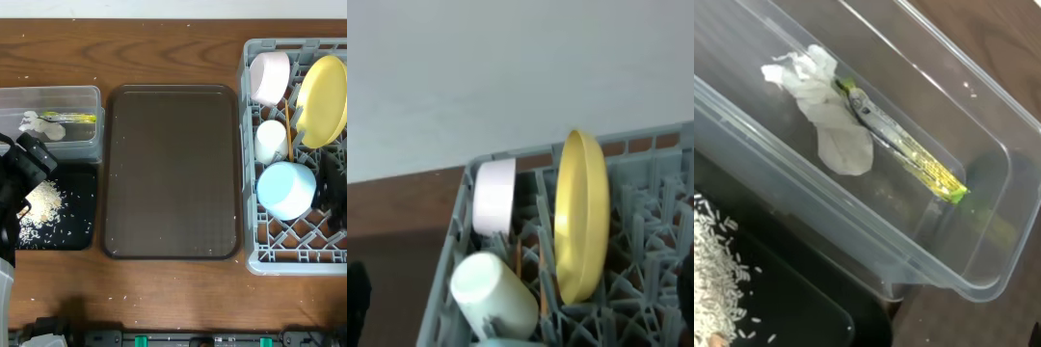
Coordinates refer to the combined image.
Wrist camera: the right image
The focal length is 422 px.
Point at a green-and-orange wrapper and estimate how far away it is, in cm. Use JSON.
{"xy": [905, 156], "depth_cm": 31.4}
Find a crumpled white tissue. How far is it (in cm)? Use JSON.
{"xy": [829, 109], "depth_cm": 29.7}
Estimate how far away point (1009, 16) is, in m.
0.454
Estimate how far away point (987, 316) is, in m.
0.356
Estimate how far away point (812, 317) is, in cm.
29.9
